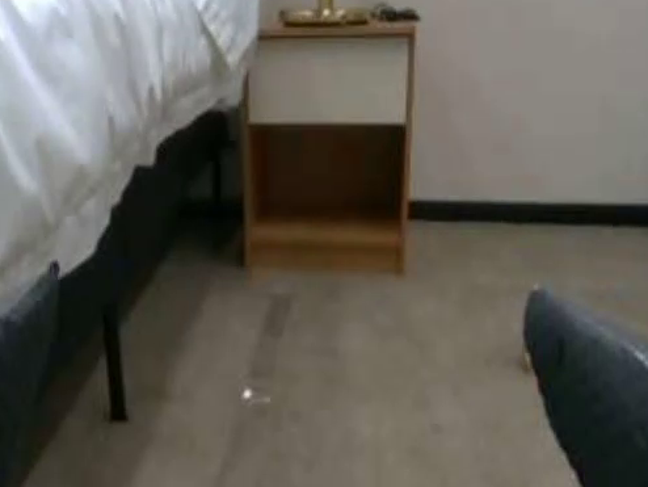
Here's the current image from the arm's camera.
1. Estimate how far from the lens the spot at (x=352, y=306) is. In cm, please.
145.9 cm
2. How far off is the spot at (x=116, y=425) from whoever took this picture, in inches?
41.1 in
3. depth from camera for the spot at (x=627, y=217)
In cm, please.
194.9 cm
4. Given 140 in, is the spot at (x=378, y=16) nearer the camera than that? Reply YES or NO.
YES
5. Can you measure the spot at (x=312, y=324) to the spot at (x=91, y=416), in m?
0.498 m
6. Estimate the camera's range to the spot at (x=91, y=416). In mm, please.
1066 mm
